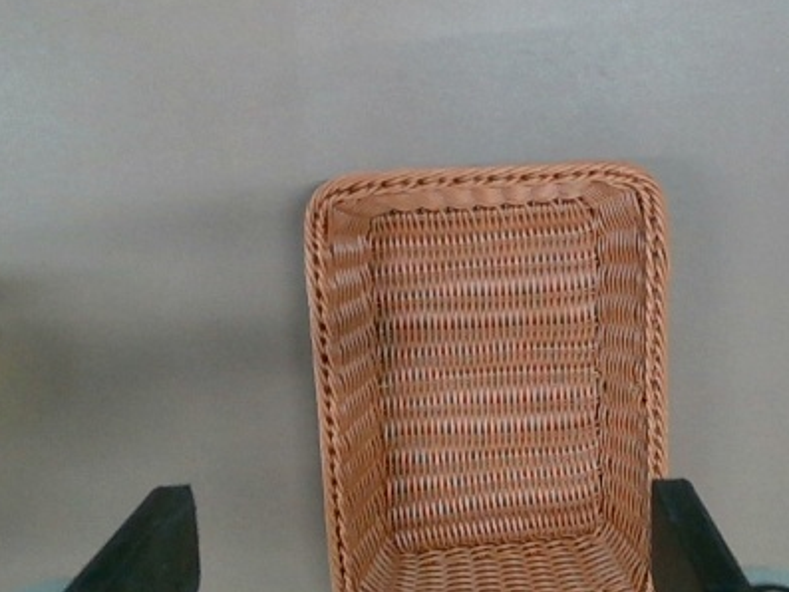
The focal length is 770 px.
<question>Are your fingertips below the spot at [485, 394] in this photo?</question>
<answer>Yes.</answer>
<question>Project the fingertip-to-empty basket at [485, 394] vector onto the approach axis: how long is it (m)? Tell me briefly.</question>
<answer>The empty basket at [485, 394]: 0.408 meters.</answer>
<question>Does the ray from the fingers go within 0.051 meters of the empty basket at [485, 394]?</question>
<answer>no</answer>
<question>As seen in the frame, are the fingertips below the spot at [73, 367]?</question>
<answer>Yes.</answer>
